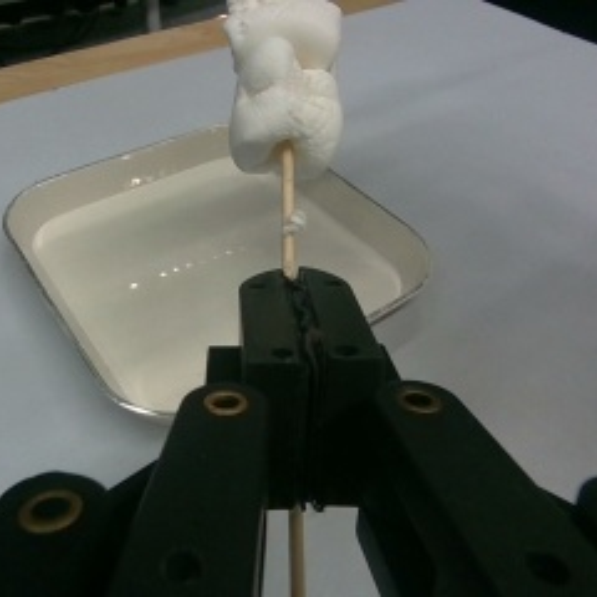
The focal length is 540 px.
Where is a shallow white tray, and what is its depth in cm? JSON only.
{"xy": [140, 232], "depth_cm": 26.2}
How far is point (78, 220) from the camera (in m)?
0.266
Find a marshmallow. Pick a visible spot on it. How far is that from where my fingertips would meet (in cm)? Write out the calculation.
Where the fingertips would meet: at (284, 334), depth ≈ 11.4 cm
Marshmallow: at (284, 31), depth ≈ 14.8 cm
Forward = object depth - fingertip depth = 14.8 - 11.4 = 3.4 cm
Right of the fingertips ≈ 0.3 cm
Down from the fingertips ≈ -8.1 cm
Distance = √(forward² + right² + down²) = √(3.4² + 0.3² + (-8.1)²) = 8.8 cm
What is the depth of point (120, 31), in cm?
187.6
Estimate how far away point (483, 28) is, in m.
0.454
